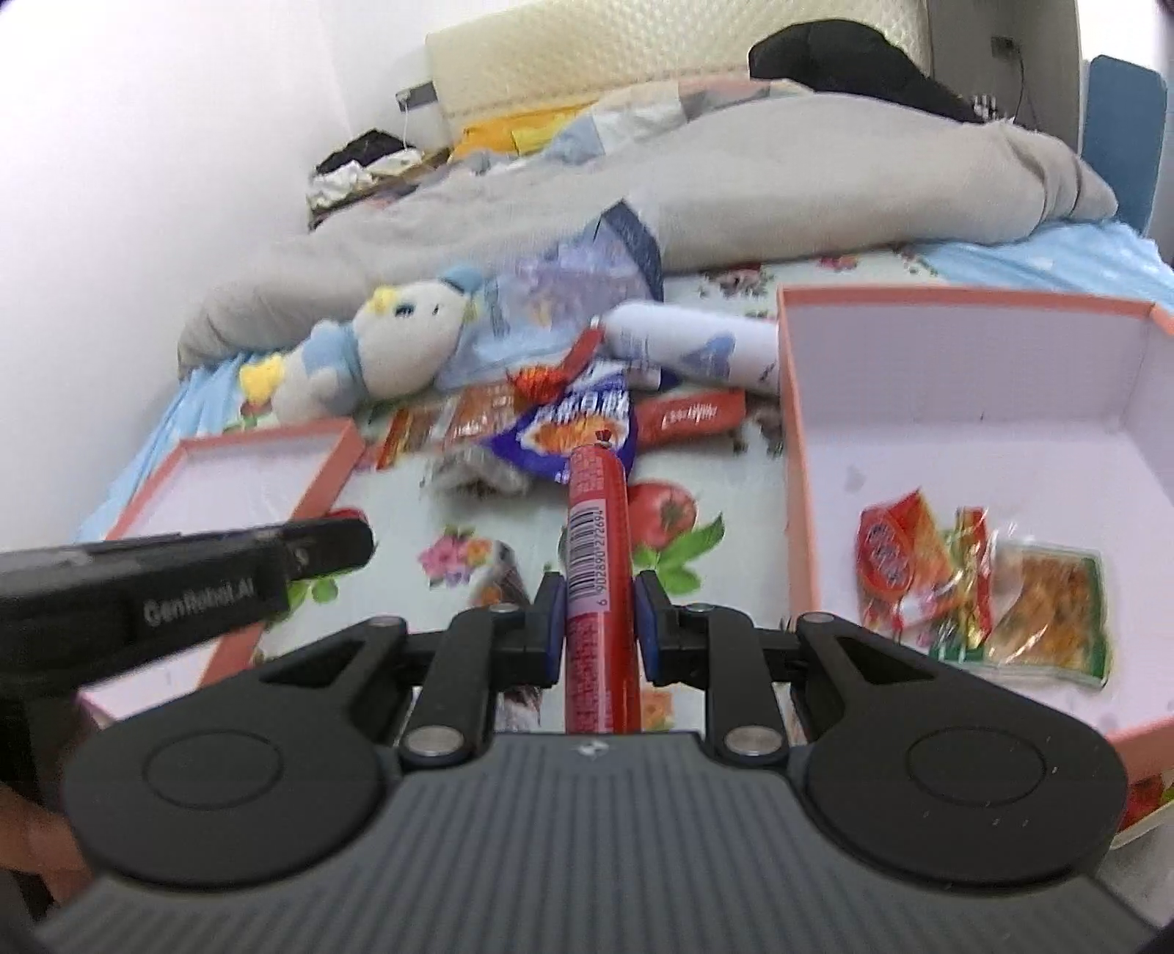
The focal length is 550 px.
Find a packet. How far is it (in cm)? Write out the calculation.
Pixel: (540, 442)
Edge pixels: (486, 442), (634, 417)
Apparent size = sqrt((634 - 486)^2 + (442 - 417)^2) = 150 px
True size: about 11.4 cm
Distance = focal length * true size / apparent size = 550 * 11.4 / 150 = 41.8 cm
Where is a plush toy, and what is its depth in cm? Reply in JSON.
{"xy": [401, 336], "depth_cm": 49.3}
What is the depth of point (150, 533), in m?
0.467
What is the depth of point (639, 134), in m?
0.921
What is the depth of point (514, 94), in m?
1.651
